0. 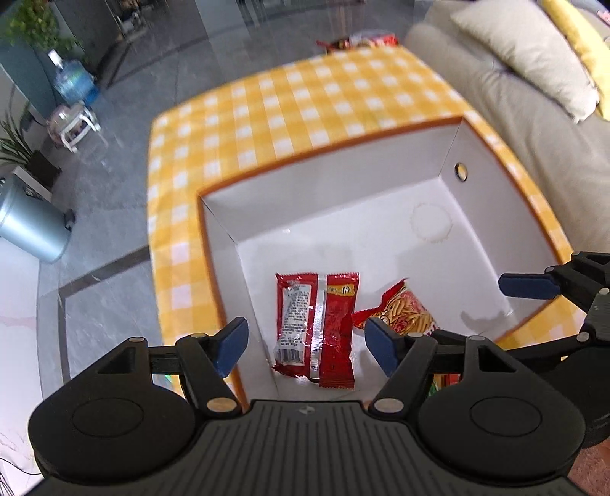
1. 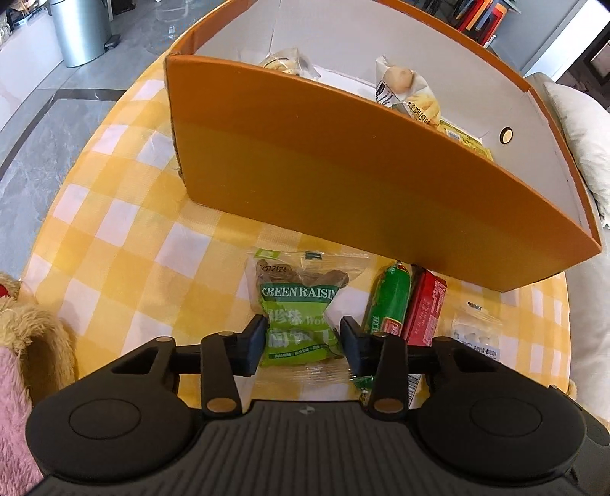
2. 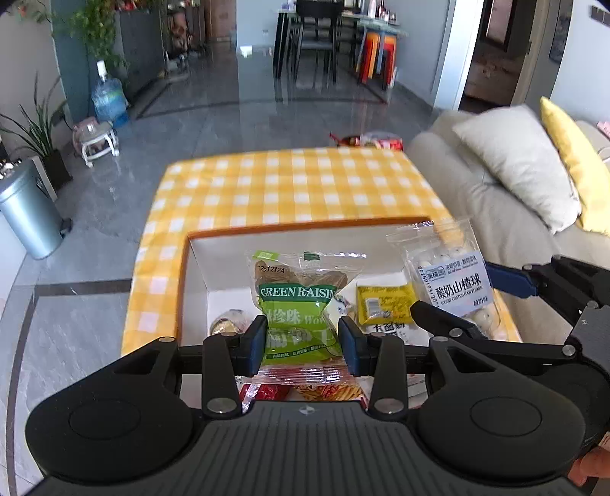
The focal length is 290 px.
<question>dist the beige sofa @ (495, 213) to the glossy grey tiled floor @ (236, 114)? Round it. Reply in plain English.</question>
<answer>Close to 172 cm.</answer>
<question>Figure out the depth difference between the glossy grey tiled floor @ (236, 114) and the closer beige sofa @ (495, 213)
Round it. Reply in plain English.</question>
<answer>By about 117 cm.</answer>
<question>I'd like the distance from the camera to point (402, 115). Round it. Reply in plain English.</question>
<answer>Somewhere near 193 cm.</answer>
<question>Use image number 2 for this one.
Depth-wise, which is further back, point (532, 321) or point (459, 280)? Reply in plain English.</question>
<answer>Point (532, 321) lies farther out.</answer>
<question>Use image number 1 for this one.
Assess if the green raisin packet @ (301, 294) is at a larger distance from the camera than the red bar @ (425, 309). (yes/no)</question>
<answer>No.</answer>
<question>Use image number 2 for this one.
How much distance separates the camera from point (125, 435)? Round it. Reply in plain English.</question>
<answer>Roughly 4 cm.</answer>
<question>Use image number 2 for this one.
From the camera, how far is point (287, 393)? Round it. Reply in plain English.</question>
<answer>About 27 cm from the camera.</answer>
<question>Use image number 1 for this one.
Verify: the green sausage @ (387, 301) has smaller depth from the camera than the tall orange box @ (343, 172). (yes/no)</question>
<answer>No.</answer>
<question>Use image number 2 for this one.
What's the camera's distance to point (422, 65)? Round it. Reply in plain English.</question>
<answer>188 cm or so.</answer>
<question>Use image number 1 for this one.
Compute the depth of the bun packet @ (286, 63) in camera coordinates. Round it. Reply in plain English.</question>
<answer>Roughly 20 cm.</answer>
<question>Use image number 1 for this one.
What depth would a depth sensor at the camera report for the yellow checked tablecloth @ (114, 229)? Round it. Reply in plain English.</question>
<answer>That's 16 cm.</answer>
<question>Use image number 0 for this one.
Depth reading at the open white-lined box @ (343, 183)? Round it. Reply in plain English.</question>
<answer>That's 30 cm.</answer>
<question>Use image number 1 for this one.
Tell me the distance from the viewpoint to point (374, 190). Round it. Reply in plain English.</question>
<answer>Point (374, 190) sits about 13 cm away.</answer>
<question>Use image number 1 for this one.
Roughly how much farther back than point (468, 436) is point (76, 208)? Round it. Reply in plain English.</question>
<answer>by 11 cm</answer>
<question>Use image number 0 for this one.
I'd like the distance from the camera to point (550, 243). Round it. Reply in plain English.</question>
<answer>The depth is 19 cm.</answer>
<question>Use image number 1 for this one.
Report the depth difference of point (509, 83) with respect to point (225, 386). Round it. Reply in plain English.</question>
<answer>About 14 cm further away.</answer>
